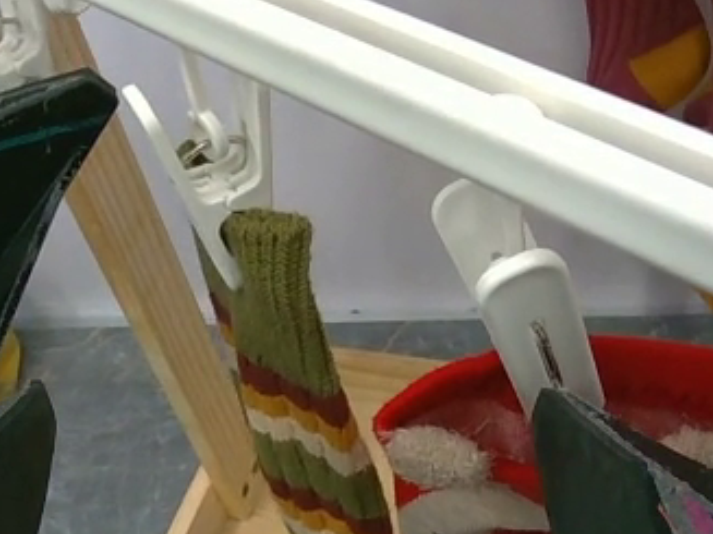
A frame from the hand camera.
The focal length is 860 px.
Q1. what is distance of the surface at (101, 280) to the camera
Give it in centimeters.
A1. 81.9 cm

Q2. depth from camera for the olive sock near (319, 421)
Give it in centimeters.
A2. 20.4 cm

Q3. Report the depth value at the surface at (258, 120). Give it in centimeters.
A3. 17.6 cm

Q4. Is the distance from the camera to the clip near (219, 162) greater than the distance to the surface at (526, 297)?
A4. Yes

Q5. Say the depth of the surface at (511, 11). Give it in centimeters.
A5. 58.7 cm

